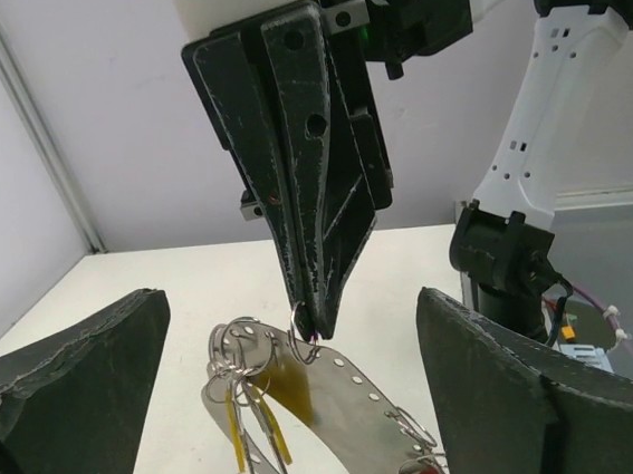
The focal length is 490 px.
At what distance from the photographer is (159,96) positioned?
31.36 inches

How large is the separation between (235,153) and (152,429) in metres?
0.418

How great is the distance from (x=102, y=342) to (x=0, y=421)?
3.5 cm

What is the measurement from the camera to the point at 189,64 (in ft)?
0.634

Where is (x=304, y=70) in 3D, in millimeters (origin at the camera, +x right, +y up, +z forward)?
(-5, 63, 184)

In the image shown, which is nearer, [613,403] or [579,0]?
[613,403]

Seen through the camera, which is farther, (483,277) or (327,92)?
(483,277)

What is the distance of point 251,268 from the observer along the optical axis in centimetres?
75.2

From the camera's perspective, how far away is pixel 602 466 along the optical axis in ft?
0.202

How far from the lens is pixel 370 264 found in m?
0.706

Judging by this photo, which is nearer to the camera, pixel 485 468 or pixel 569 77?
pixel 485 468

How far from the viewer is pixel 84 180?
35.60 inches

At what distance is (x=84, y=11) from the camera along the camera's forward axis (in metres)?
0.747

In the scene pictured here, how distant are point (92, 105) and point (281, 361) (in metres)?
0.787

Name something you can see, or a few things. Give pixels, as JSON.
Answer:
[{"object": "keyring", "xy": [293, 337]}]

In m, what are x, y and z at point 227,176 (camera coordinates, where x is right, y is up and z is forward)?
(-0.158, 0.106, 0.848)

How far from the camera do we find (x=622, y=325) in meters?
0.522

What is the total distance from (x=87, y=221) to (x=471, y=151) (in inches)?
28.55
